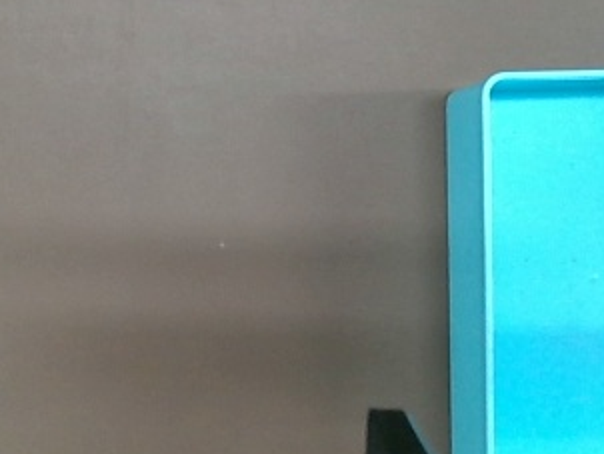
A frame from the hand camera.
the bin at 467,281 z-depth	57.6 cm
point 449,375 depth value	63.2 cm
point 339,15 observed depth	58.0 cm
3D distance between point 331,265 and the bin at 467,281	10.0 cm
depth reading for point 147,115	57.1 cm
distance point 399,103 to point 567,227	16.2 cm
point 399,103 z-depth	59.6 cm
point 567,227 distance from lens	62.8 cm
